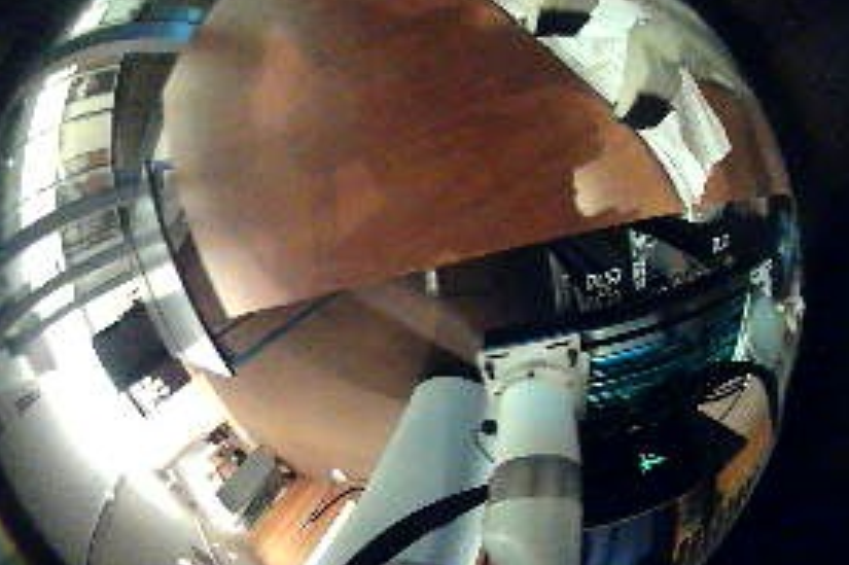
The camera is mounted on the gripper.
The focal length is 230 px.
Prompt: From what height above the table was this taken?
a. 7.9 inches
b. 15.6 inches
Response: a

